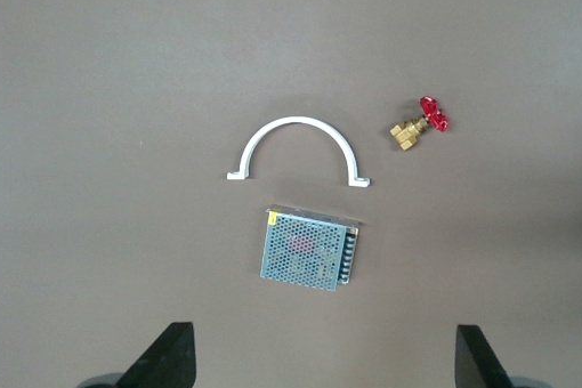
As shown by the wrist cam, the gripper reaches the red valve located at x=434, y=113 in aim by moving up.
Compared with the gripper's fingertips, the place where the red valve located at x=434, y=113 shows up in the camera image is higher.
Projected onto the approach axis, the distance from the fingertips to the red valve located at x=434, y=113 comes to 41.5 cm.
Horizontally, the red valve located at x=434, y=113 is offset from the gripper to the right.
